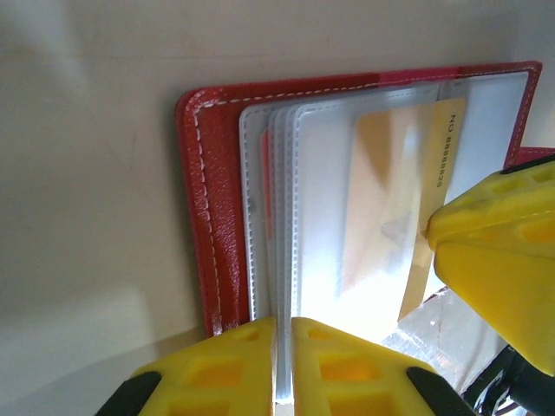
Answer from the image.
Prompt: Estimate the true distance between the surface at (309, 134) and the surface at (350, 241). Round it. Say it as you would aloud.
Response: Four centimetres

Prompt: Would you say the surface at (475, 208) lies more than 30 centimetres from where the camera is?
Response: No

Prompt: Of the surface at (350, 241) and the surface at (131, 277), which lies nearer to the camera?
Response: The surface at (131, 277)

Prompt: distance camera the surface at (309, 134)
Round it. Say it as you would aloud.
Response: Seven centimetres

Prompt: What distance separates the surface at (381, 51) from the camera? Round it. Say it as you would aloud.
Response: Ten centimetres

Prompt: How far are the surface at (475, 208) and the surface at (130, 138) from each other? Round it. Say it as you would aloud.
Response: Eleven centimetres

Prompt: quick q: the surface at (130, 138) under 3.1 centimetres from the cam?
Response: No

